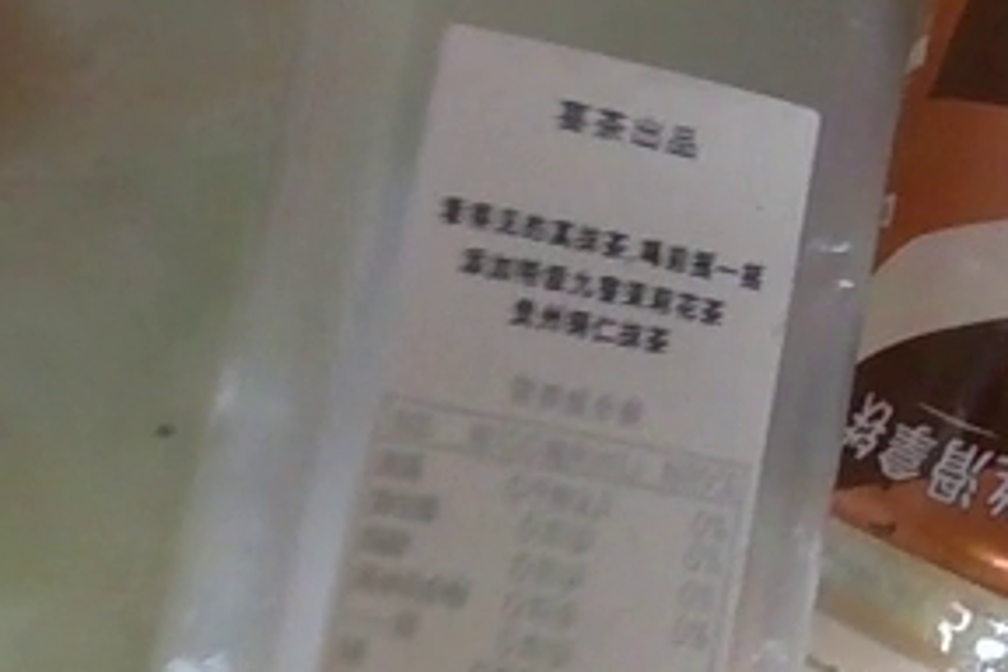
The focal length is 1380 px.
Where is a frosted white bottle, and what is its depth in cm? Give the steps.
Pixel: (484, 638)
Opposite edges: (238, 336), (834, 444)
Size in the image = √((834 − 238)² + (444 − 336)²) = 606 px
Actual size ≈ 5.2 cm
Distance = focal length × actual size / size in the image = 1380 × 5.2 / 606 = 11.8 cm
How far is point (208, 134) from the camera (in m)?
0.166
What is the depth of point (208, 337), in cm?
16.4
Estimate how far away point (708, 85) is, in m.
0.116
